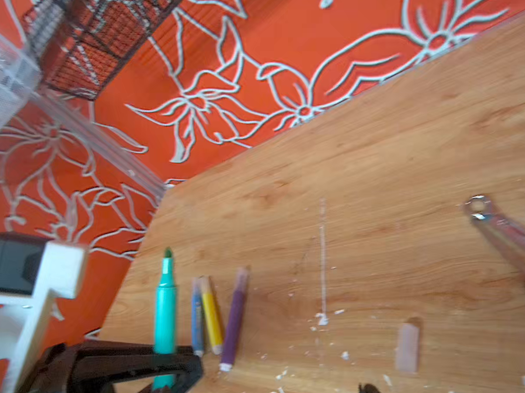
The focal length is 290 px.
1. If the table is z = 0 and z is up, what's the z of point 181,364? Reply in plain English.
It's 14.5 centimetres up.
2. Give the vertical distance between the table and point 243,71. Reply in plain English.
It's 12.2 centimetres up.
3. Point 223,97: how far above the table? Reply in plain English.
It's 10.5 centimetres up.
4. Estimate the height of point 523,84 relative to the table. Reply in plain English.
It's 0.0 centimetres up.
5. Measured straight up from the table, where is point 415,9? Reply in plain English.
It's 5.6 centimetres up.
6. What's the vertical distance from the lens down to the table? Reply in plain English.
The camera is at 27.8 centimetres.
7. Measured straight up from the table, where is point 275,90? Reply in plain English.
It's 6.2 centimetres up.
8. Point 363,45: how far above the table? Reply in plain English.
It's 5.0 centimetres up.
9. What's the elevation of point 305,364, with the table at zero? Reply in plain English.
It's 0.0 centimetres up.
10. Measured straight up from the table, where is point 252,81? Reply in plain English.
It's 9.9 centimetres up.
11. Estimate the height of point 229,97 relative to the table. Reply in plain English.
It's 9.8 centimetres up.
